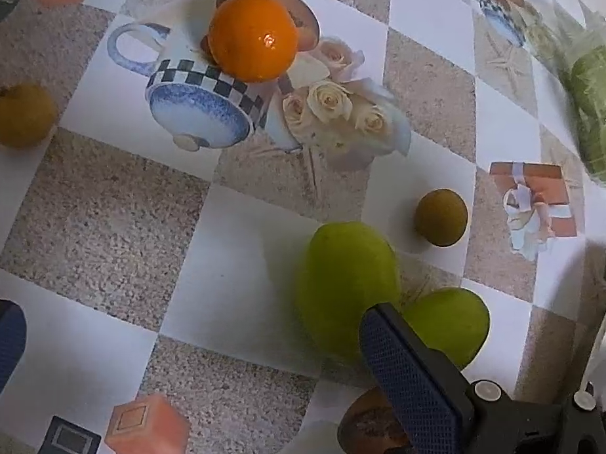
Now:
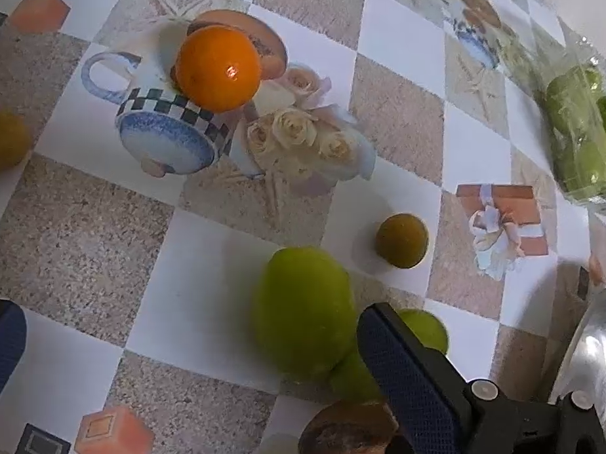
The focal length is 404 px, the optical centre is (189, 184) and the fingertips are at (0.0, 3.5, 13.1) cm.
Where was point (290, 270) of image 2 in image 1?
[333, 247]
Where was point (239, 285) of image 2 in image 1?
[279, 264]
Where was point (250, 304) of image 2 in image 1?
[291, 284]
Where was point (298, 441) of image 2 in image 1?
[338, 428]
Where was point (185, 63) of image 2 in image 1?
[219, 32]
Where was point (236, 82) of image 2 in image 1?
[273, 50]
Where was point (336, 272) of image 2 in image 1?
[381, 248]
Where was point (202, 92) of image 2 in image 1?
[238, 62]
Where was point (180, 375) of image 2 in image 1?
[217, 361]
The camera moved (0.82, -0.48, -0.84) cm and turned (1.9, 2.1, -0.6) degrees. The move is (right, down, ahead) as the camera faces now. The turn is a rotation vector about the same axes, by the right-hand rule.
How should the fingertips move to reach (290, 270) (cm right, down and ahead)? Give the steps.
Same point in image 1: (333, 247)
Lens distortion: too large to triangulate
Depth by eye ≈ 13.4 cm
Right of the camera ≈ 3.5 cm
Down from the camera ≈ 3.0 cm
From the fingertips = (right, down, depth) − fingertips = (3.5, 3.0, 13.4) − (0.0, 3.5, 13.1) = (3.5, -0.5, 0.3) cm
Would the fingertips close on that exact spot? maybe
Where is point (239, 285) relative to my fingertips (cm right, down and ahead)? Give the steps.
Same point in image 1: (279, 264)
Lens distortion: small
With the camera's turn undone = (279, 264) rotated by (-1.9, -2.1, 0.6) degrees = (263, 278)
Disparity in x = 263 − 239 = 24 px
Pixels from centre = 263 − 189 = 74 px
Depth = (focal length × move right − pixels from centre × move ahead) / disparity = (404 × 0.82 − 74 × (-0.84)) / 24 = (331.28 − (-62.16)) / 24 = 393.44 / 24 = 16.4 cm
Right of the camera = (x − centre x) × depth / focal length = (239 − 189) × 16.4 / 404 = 2.0 cm
Down from the camera = (y − centre y) × depth / focal length = (285 − 184) × 16.4 / 404 = 4.1 cm
From the fingertips = (right, down, depth) − fingertips = (2.0, 4.1, 16.4) − (0.0, 3.5, 13.1) = (2.0, 0.6, 3.3) cm
Would the fingertips close on that exact spot? no
